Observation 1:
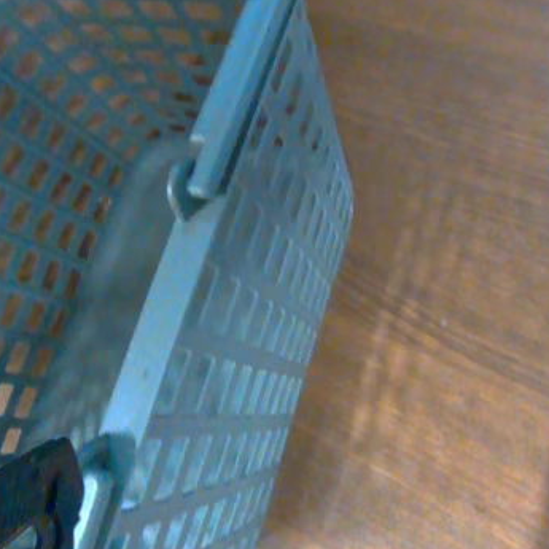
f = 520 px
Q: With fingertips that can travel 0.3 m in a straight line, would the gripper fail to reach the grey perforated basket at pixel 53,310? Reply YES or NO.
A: YES
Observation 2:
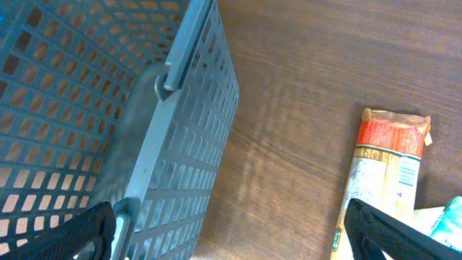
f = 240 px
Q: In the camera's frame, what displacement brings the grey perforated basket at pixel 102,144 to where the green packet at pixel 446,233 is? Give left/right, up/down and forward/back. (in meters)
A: 0.519 m to the right, 0.104 m down and 0.152 m back
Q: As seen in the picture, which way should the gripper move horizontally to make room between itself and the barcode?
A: Left
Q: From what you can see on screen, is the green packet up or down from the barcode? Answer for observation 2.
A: Down
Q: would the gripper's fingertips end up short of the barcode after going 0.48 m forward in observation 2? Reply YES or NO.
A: NO
